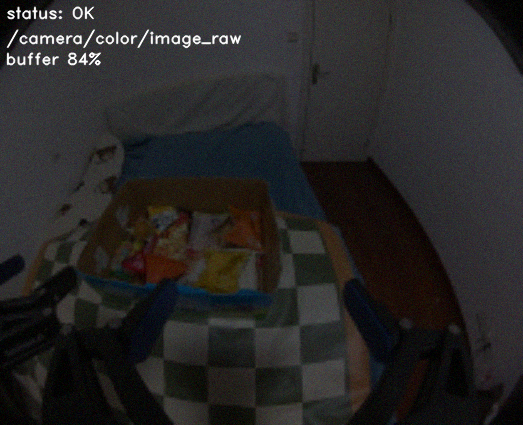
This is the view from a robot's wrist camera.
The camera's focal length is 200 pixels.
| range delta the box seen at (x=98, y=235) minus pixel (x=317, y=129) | -1445 mm |
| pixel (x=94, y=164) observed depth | 1022 mm |
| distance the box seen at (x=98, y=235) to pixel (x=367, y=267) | 1429 mm |
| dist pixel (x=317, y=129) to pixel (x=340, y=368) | 1912 mm |
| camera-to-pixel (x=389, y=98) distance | 1418 mm |
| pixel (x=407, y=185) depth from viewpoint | 1533 mm |
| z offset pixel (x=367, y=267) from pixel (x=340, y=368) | 960 mm |
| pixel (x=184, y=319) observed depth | 304 mm |
